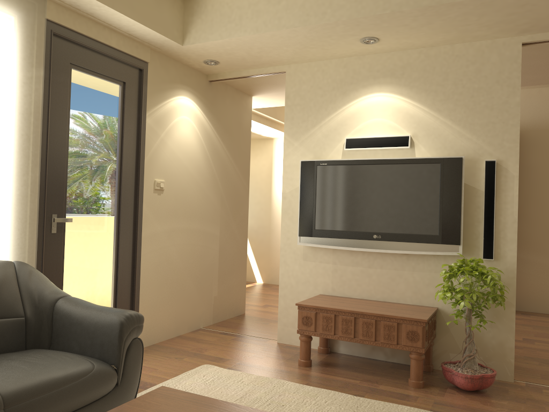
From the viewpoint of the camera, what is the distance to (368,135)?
410 centimetres

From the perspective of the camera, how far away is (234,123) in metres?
5.38

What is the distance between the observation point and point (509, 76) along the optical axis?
3618mm

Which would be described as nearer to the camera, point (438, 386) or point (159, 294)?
point (438, 386)

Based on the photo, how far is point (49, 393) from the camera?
2077 mm

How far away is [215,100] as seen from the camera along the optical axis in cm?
504

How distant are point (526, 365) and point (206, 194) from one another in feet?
10.9

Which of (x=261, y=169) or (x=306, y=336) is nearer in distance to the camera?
(x=306, y=336)

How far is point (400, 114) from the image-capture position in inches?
157

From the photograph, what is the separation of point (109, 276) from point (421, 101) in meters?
2.91

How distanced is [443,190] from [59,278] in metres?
2.93

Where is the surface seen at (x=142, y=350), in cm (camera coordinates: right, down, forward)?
(-73, 80, 263)

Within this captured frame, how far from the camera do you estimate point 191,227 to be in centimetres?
470

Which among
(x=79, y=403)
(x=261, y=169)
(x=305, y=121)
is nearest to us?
(x=79, y=403)

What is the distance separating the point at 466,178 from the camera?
373cm

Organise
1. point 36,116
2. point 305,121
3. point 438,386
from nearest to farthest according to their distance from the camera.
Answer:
1. point 36,116
2. point 438,386
3. point 305,121

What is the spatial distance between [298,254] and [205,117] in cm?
172

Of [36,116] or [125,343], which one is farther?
[36,116]

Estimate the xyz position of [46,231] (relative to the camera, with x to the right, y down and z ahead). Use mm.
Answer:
(-1572, 176, 3277)

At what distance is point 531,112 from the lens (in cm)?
642

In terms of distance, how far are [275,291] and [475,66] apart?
462 centimetres

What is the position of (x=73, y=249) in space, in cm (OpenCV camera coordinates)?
(-149, 32, 352)

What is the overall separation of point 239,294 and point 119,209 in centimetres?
213
